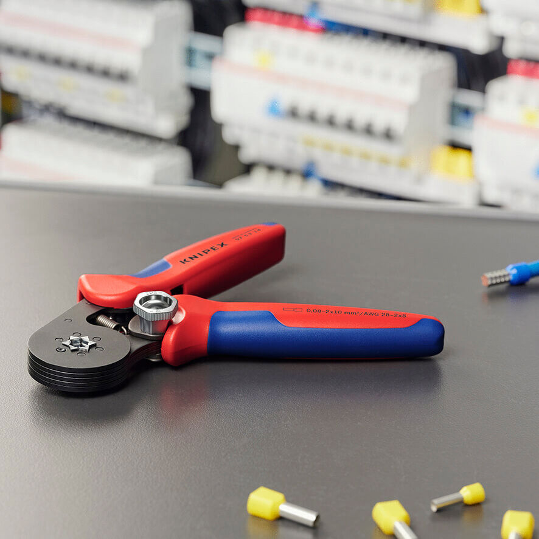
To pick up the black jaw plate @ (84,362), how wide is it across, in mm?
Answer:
39 mm
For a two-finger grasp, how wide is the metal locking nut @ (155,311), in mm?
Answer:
19 mm
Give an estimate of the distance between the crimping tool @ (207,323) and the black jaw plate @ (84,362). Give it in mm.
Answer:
64 mm
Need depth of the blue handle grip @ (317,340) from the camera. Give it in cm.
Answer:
58.5 cm
